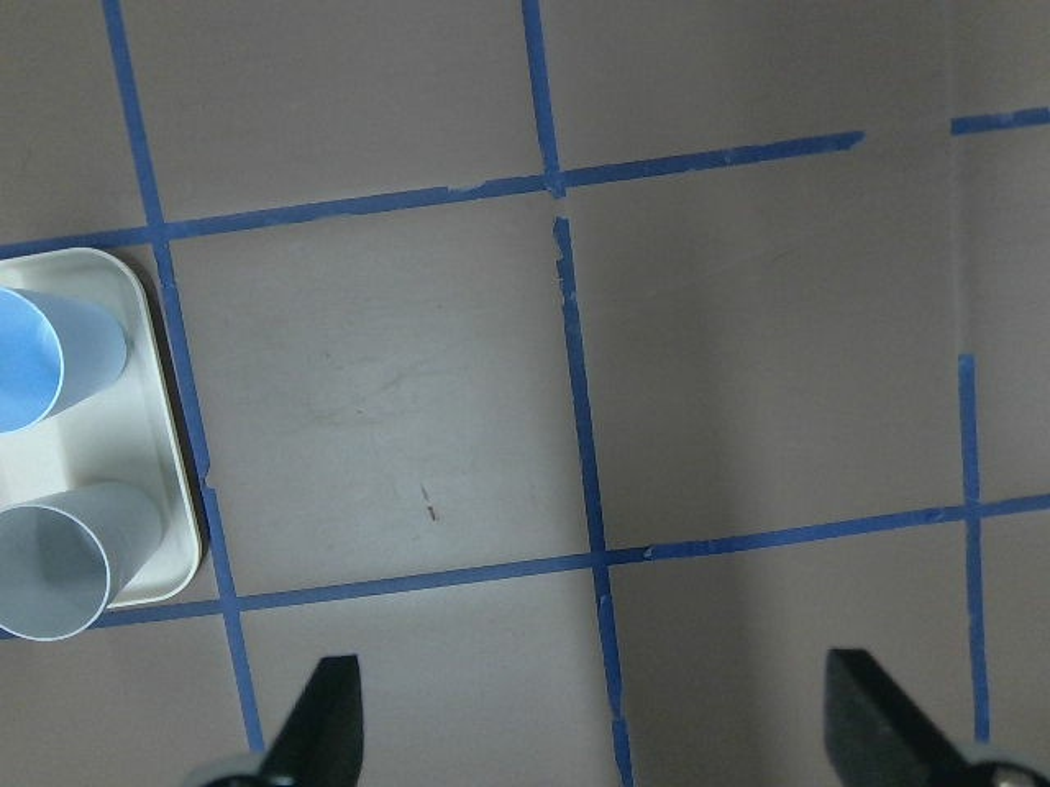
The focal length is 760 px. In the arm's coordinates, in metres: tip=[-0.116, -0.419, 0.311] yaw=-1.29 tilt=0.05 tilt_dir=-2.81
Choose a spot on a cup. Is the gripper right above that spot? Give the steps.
Cup: pixel (74, 545)
Where the gripper would land: (548, 409)
Gap right in the image ~ -0.291 m
Gap up in the image ~ -0.076 m
Image right, in the arm's axes = (cos(yaw), sin(yaw)) = (cos(-1.29), sin(-1.29)) = (0.277, -0.961)
Image up, in the arm's axes = (-sin(yaw), cos(yaw)) = (0.961, 0.277)
Move = gap right * image right + gap up * image up = -0.291 * (0.277, -0.961) + (-0.076) * (0.961, 0.277) = (-0.154, 0.259) m
New position = tip + move = (-0.116, -0.419) + (-0.154, 0.259) = (-0.270, -0.160) m
Distance to move = sqrt((-0.154)**2 + 0.259**2) = 0.301 m
Lined up (within 0.02 m)? 0.301 >= 0.02, so no
